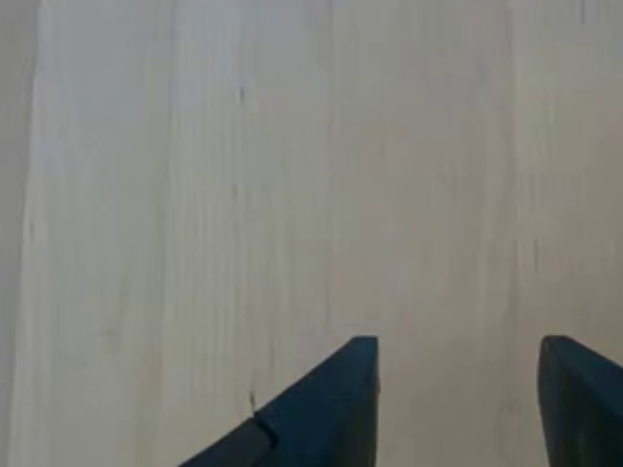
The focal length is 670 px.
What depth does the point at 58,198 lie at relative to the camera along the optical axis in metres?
0.204

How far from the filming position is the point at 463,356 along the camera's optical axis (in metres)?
0.153

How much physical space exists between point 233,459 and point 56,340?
147 millimetres

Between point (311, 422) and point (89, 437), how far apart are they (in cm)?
13.5

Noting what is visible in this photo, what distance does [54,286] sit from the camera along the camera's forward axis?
0.658ft

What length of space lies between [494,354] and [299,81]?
8.7 cm

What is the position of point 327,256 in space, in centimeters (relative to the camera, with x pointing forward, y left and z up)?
(16.9, -0.5, -0.6)

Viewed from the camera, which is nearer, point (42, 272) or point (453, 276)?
point (453, 276)

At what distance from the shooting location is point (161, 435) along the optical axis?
0.181 m

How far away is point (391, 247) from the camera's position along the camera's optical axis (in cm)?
16.3

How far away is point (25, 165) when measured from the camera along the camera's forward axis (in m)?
0.210

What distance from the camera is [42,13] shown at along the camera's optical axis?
0.216 metres

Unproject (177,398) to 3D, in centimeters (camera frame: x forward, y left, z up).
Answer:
(18.1, 3.5, -4.4)

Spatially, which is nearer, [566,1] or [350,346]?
[350,346]

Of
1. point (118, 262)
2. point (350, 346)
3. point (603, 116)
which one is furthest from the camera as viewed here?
point (118, 262)

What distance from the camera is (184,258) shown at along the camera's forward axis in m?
0.185

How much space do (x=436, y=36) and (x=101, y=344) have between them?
12.2 cm

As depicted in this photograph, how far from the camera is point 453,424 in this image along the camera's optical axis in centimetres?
15.2

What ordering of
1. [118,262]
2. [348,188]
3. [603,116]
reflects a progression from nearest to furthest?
1. [603,116]
2. [348,188]
3. [118,262]

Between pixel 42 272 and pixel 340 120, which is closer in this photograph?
pixel 340 120

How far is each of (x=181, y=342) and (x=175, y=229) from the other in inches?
1.20

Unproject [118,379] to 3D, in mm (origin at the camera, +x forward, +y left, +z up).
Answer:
(189, 52, -40)
